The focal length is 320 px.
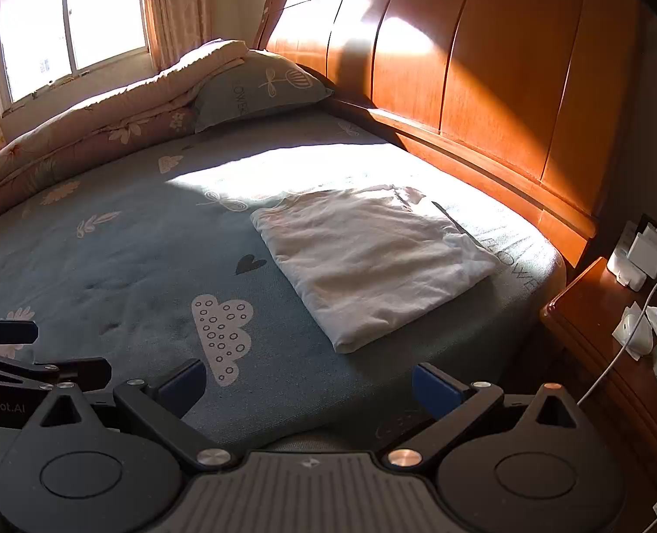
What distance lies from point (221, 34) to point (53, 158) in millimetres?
1670

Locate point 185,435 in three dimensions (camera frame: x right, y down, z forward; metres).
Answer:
(-0.032, 0.038, 0.061)

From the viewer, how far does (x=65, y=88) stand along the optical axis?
4.770 ft

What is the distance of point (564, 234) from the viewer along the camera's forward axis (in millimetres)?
451

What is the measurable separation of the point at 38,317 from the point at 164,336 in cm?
25.7

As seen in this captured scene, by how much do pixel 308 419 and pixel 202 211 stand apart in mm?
407

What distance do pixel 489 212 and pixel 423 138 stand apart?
26.3 cm

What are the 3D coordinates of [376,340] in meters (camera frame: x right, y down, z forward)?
(0.050, 0.077, 0.332)

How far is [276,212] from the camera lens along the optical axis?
489mm

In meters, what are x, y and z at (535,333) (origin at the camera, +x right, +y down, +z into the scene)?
(0.312, 0.096, 0.408)

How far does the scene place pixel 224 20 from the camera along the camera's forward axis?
5.655ft

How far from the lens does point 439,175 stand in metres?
0.63

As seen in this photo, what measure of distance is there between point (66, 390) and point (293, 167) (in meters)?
0.65

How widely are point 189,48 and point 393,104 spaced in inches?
72.28

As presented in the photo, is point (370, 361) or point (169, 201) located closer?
point (370, 361)

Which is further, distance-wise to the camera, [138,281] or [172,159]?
[172,159]

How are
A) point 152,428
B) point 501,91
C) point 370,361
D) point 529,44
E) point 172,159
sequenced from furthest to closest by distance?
1. point 172,159
2. point 501,91
3. point 529,44
4. point 370,361
5. point 152,428

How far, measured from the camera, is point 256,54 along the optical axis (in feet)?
3.14

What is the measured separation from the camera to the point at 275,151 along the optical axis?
29.05 inches

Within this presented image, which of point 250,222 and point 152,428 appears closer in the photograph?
point 152,428

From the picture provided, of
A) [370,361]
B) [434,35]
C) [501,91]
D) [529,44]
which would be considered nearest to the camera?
[370,361]

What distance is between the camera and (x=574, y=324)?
315 millimetres

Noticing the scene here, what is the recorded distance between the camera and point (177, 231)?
1.619ft
